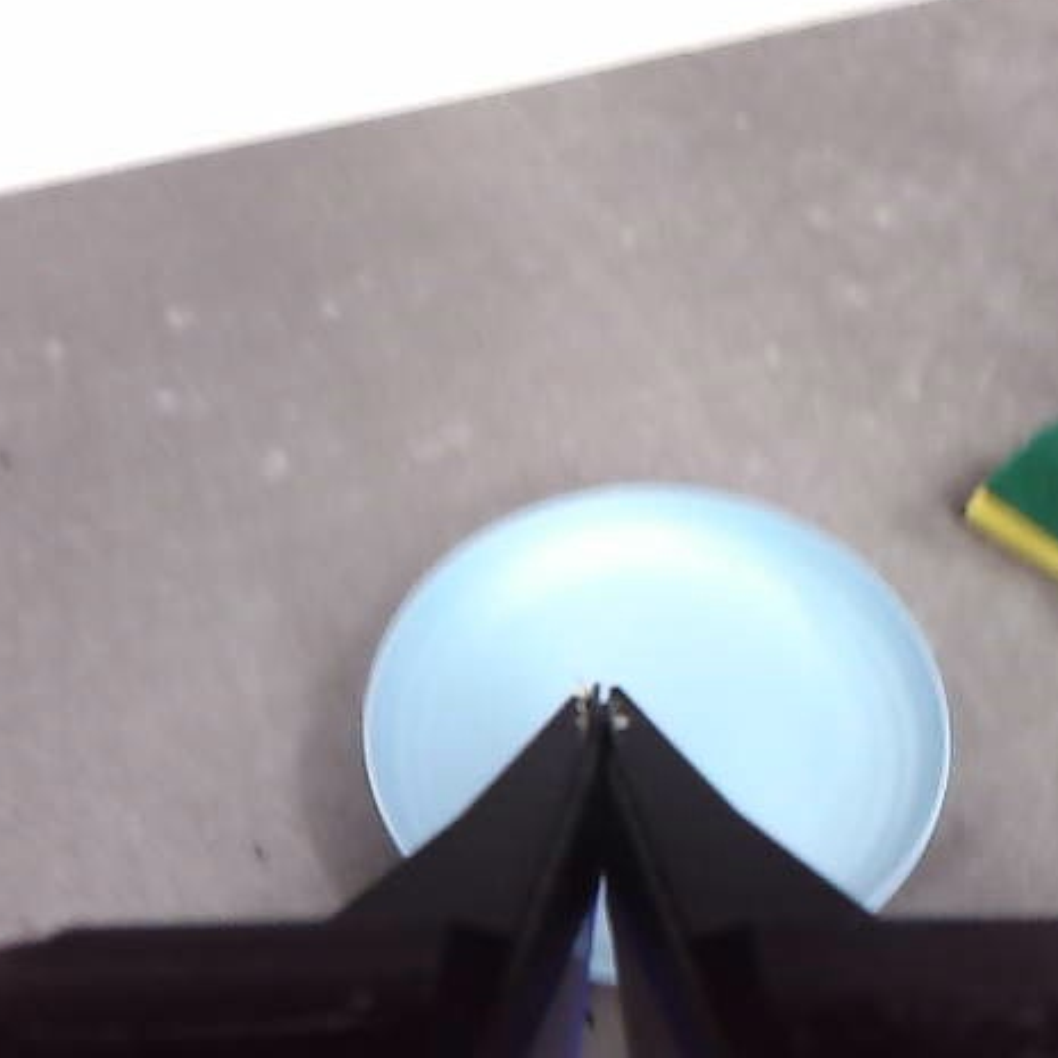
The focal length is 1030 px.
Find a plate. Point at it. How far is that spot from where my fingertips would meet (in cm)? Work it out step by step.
Where the fingertips would meet: at (599, 722), depth ~ 13.3 cm
Plate: at (751, 635), depth ~ 39.9 cm
Ahead = object depth - fingertip depth = 39.9 - 13.3 = 26.6 cm
Right of the fingertips ~ 5.9 cm
Down from the fingertips ~ 2.1 cm
Straight-line distance = sqrt(ahead**2 + right**2 + down**2) = sqrt(26.6**2 + 5.9**2 + 2.1**2) = 27.3 cm
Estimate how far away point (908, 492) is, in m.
0.462
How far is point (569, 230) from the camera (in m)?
0.624
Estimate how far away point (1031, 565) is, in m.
0.431
